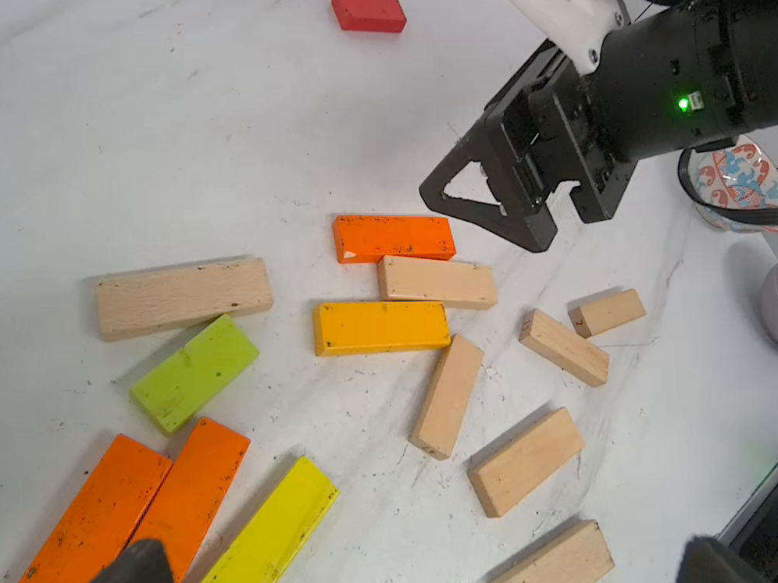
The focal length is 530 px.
Planning a pinch grasp on the green block @ column 195, row 373: how wide is it?

3.0 centimetres

To grasp the long natural-wood block @ column 169, row 298, what opening width is needed?

3.2 centimetres

The green block @ column 195, row 373 is how far from the camera?

27.8 centimetres

Measure how far the green block @ column 195, row 373 and the yellow rectangular wooden block @ column 398, row 325 are from each other.

12.7 centimetres

What's the z-distance of the yellow rectangular wooden block @ column 398, row 325 from the camera?

34.6 centimetres

